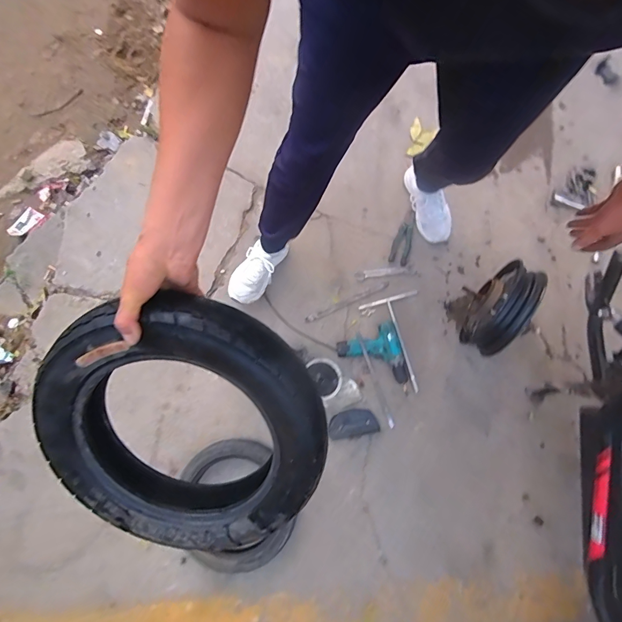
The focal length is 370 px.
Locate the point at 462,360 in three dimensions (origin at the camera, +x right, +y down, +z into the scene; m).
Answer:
(0.448, 0.145, 1.096)

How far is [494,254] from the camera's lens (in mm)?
1146

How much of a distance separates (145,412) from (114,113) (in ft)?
3.589

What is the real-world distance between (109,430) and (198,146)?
40.5 centimetres

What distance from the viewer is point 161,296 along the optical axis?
16.54 inches

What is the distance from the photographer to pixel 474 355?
3.585 feet

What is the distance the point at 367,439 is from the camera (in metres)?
1.084

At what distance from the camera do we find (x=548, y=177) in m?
1.183

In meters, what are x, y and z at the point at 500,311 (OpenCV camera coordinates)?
(0.457, 0.001, 0.895)

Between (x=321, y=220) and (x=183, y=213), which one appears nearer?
(x=183, y=213)

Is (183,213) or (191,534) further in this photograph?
(191,534)

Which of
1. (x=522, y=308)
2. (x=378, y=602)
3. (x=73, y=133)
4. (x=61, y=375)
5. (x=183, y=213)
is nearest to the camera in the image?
(x=183, y=213)

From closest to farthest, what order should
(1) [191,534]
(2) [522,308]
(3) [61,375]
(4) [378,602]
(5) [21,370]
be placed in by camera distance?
(3) [61,375] → (1) [191,534] → (2) [522,308] → (4) [378,602] → (5) [21,370]

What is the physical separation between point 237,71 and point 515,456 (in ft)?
3.844

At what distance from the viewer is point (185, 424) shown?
3.664 ft

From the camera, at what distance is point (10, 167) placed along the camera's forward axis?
132.7 cm

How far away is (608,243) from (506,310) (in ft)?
1.099

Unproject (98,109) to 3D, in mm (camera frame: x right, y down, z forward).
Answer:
(-787, -745, 1371)

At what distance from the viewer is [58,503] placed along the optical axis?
105.4 centimetres

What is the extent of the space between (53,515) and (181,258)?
110.1 cm

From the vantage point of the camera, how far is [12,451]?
3.540 ft

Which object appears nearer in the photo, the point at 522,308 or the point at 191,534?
the point at 191,534

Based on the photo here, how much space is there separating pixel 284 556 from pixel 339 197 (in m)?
1.077
